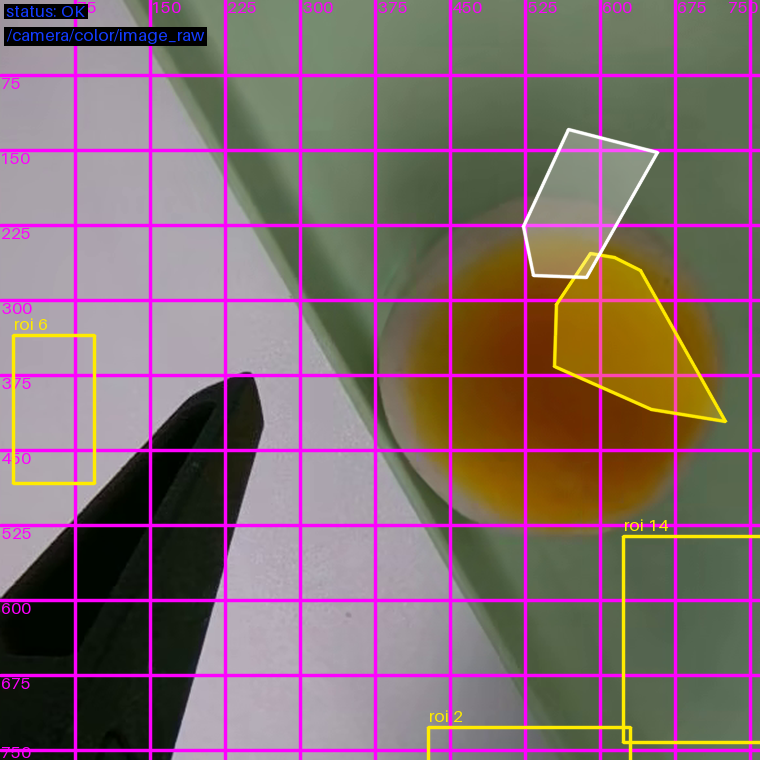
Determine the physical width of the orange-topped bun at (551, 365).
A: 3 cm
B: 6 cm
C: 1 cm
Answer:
B
